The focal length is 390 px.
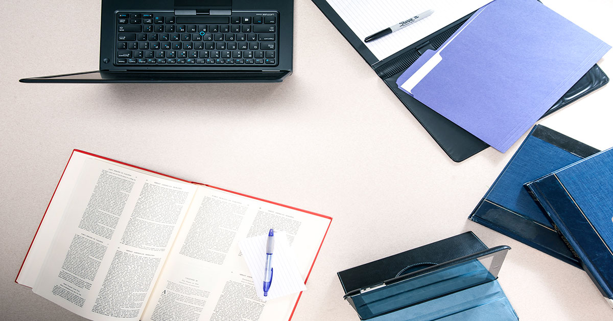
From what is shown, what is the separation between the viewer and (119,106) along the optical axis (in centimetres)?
90

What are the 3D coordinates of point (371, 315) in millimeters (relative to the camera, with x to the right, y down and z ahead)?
(115, 275, 699)

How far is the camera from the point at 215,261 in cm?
85

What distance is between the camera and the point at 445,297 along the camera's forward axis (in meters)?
0.71

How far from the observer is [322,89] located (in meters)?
0.88

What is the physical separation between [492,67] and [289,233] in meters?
0.56

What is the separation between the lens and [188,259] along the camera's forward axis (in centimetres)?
86

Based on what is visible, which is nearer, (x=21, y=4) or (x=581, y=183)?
(x=581, y=183)

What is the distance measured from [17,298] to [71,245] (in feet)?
0.60

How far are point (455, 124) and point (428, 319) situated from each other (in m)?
0.41

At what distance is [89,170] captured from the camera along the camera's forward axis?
0.89 meters

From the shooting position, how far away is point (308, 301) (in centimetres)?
85

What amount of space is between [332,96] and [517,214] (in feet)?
1.53

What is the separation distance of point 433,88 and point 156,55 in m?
0.59

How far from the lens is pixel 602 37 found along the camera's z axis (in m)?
0.87

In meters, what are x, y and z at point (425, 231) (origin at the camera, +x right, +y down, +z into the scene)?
(0.26, 0.15, 0.86)

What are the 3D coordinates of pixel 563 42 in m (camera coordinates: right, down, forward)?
(0.55, -0.25, 0.84)

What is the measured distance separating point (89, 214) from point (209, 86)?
0.39 m

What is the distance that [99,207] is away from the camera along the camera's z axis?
873 millimetres
